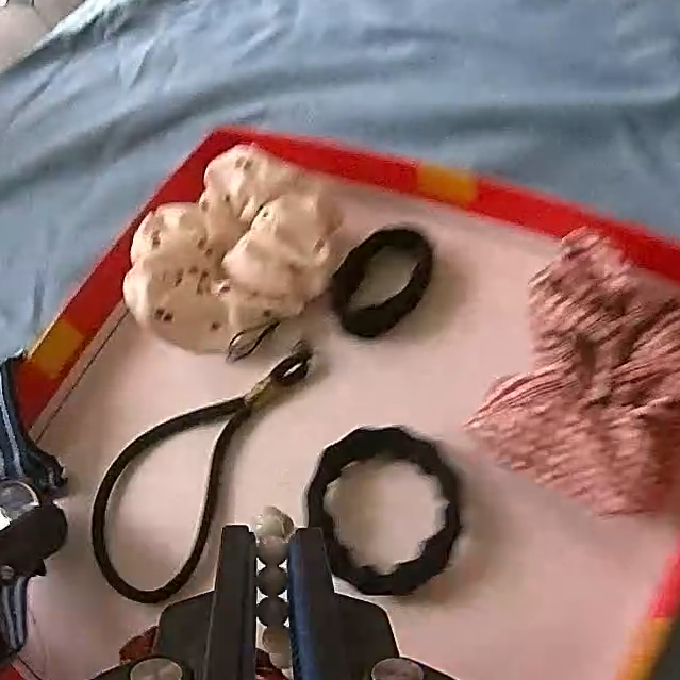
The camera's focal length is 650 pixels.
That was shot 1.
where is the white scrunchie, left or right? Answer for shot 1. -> Left.
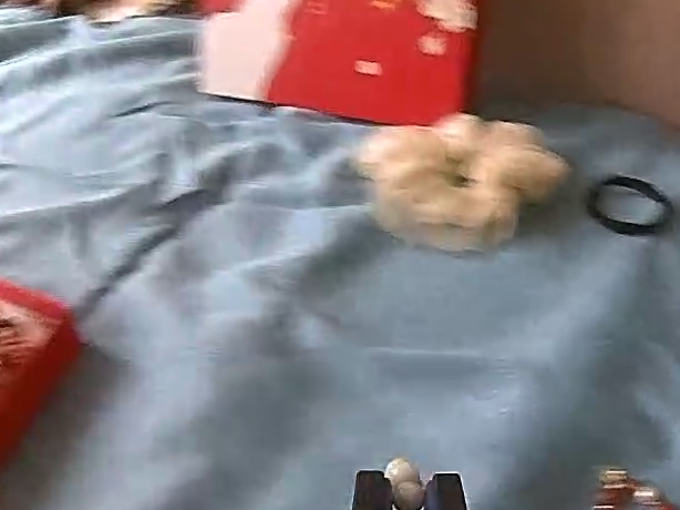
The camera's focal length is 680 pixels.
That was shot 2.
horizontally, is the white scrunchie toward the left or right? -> Right.
